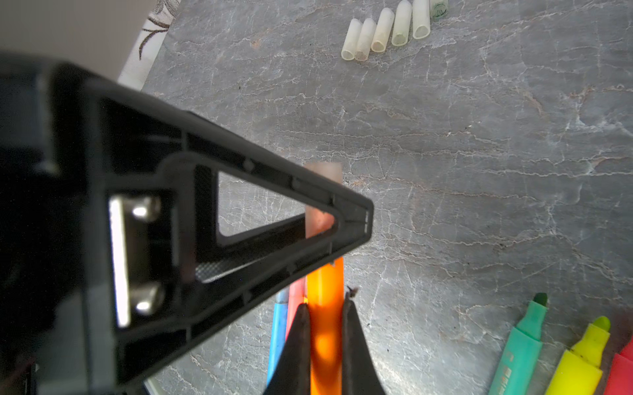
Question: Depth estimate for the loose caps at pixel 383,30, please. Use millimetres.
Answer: It's 224 millimetres away.

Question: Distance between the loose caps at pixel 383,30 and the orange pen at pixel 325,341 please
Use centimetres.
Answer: My estimate is 25.4 centimetres.

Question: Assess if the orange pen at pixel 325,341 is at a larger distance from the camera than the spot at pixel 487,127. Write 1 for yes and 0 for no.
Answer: 0

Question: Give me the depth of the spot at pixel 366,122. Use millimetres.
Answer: It's 225 millimetres away.

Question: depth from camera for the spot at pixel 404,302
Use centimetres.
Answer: Somewhere near 17.9 centimetres.

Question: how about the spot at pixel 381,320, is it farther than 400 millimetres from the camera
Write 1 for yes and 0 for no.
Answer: 0

